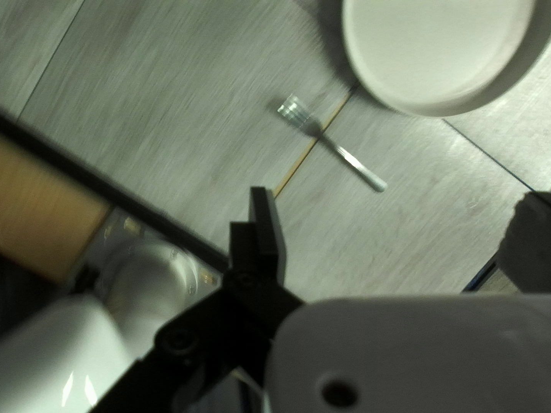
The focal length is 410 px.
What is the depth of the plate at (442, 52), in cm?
48.0
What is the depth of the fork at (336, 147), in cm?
53.5
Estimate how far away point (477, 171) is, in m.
0.538
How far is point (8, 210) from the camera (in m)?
0.522
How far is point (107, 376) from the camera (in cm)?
26.6
